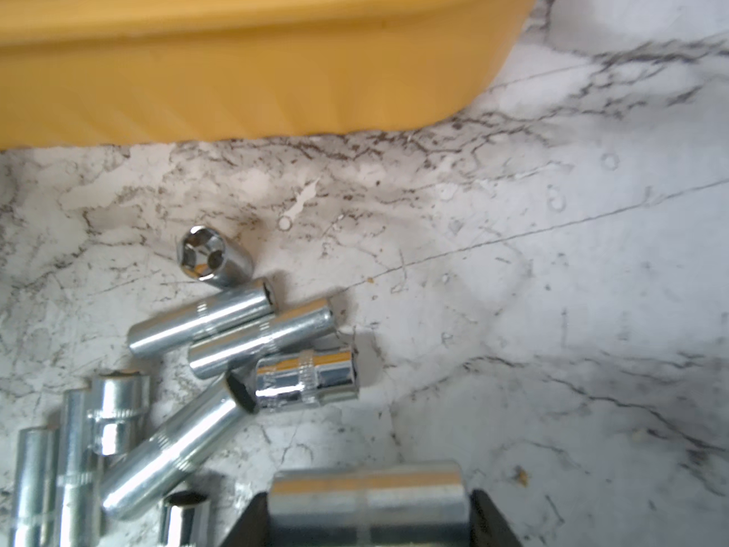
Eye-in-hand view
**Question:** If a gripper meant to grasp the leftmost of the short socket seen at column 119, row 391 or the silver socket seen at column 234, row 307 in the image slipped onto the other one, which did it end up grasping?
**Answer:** the silver socket

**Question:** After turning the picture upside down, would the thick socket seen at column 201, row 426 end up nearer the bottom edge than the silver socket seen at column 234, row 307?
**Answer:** no

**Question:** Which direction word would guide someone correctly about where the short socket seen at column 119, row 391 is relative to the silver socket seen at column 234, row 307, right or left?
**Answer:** left

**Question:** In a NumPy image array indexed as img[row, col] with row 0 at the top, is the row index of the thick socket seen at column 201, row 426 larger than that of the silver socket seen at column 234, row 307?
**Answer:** yes

